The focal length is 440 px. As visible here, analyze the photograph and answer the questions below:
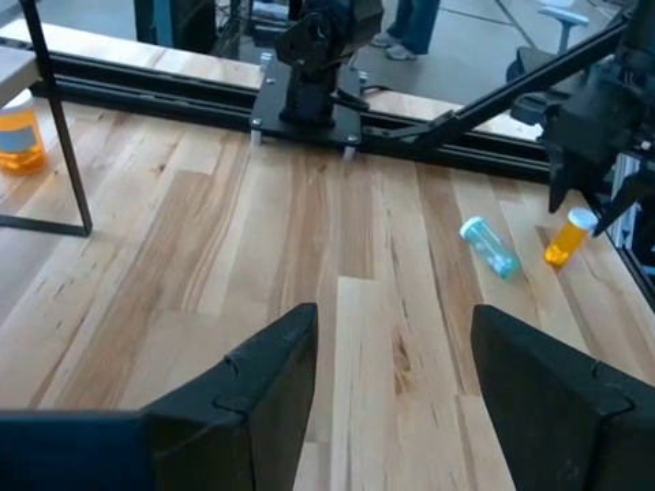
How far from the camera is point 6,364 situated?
0.289 meters

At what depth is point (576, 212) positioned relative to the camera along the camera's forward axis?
403 mm

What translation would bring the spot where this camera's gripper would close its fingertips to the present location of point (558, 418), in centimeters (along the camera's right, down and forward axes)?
(1.8, 0.8, -4.1)

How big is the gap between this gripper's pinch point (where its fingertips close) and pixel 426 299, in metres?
0.279

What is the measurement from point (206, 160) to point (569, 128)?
1.141ft

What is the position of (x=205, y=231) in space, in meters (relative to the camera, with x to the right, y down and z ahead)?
(-0.106, -0.013, 0.398)

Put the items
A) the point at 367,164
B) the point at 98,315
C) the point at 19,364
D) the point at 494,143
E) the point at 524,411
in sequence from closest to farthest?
the point at 524,411 → the point at 19,364 → the point at 98,315 → the point at 367,164 → the point at 494,143

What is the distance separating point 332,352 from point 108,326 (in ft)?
0.515

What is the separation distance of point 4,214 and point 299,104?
29.1 cm

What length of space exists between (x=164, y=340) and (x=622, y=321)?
399 mm

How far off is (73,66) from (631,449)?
62.9 cm

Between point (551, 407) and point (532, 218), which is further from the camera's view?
point (532, 218)

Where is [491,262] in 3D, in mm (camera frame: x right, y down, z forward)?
(158, 16, 412)

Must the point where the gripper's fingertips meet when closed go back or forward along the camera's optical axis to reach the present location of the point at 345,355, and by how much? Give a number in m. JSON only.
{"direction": "forward", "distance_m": 0.219}

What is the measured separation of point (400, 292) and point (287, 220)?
0.420ft

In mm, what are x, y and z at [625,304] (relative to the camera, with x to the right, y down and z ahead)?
(293, 58, 409)

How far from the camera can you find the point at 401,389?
0.313 meters

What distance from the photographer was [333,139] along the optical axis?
49.8 cm

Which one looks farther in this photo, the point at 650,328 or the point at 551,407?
the point at 650,328

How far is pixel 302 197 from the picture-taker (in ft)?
1.482

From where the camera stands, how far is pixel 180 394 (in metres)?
0.064

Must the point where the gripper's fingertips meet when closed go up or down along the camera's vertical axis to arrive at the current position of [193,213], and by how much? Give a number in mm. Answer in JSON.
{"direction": "up", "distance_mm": 49}

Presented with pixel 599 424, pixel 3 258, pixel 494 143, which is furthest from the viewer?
pixel 494 143

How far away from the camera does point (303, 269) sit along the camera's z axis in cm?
38.2

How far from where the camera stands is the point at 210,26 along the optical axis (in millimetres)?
2057

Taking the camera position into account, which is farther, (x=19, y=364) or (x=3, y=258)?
(x=3, y=258)

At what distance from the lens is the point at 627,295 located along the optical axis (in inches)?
16.51
